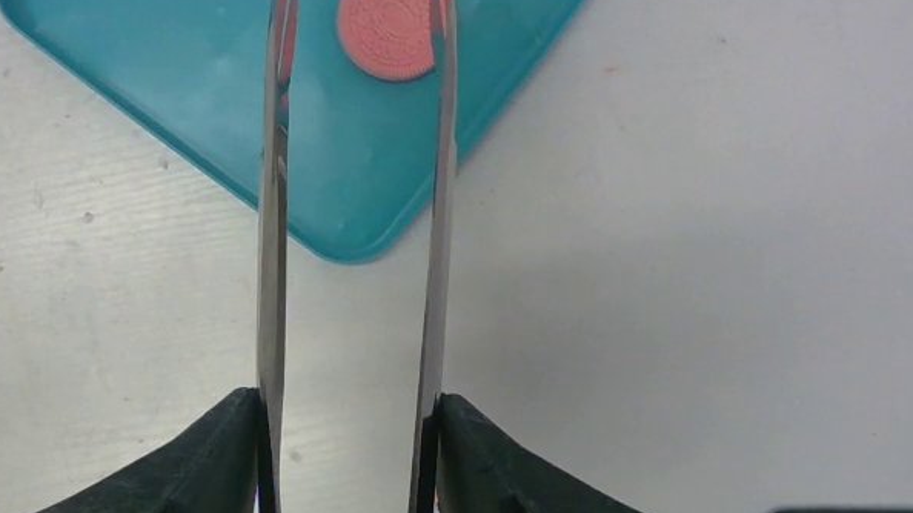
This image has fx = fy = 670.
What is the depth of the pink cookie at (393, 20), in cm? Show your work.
Real size: about 3.6 cm
Endpoints: (337, 23), (432, 19)
Size in pixels = sqrt((432 - 337)^2 + (23 - 19)^2) = 95 px
Depth = focal length * real size / size in pixels = 670 * 3.6 / 95 = 25.4 cm
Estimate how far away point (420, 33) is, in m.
0.255
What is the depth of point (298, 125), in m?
0.264
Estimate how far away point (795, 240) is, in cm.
27.4
